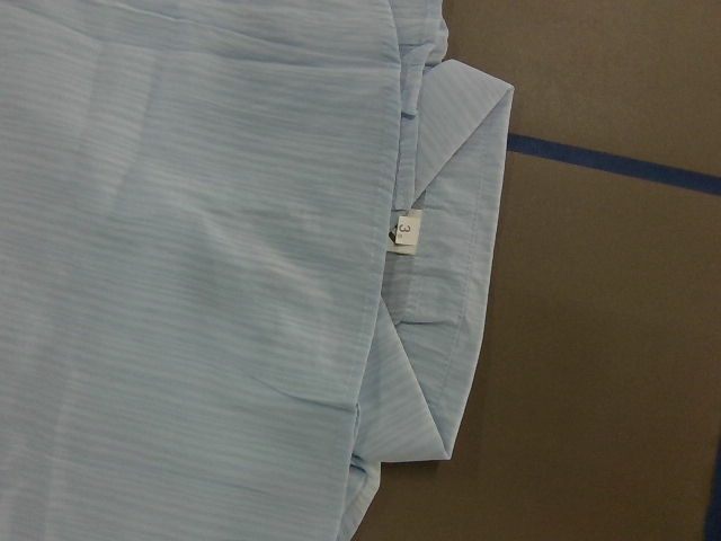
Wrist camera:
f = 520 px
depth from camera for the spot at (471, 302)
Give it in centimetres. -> 27.2 cm
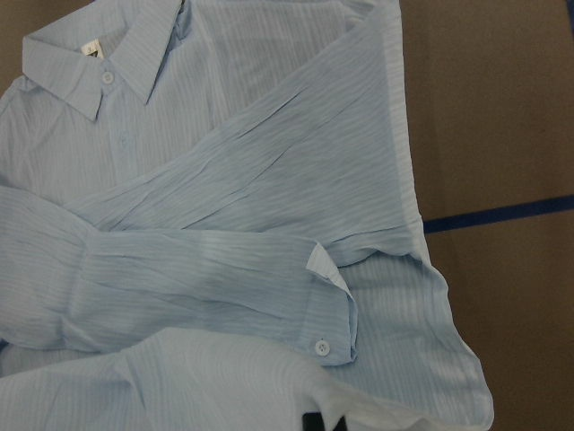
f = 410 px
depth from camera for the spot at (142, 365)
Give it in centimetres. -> 24.0 cm
